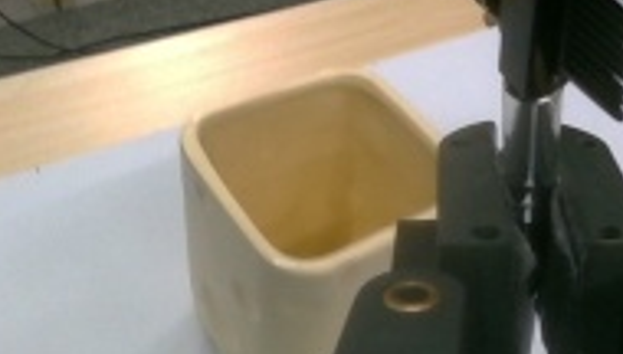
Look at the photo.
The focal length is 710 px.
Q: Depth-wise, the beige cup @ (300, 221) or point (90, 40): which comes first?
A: the beige cup @ (300, 221)
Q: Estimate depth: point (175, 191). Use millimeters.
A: 372mm
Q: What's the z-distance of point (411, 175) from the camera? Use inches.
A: 10.7in
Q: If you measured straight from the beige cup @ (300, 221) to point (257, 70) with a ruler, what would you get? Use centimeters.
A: 18.3cm
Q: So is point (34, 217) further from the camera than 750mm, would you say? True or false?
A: false
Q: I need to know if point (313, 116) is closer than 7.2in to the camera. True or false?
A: false
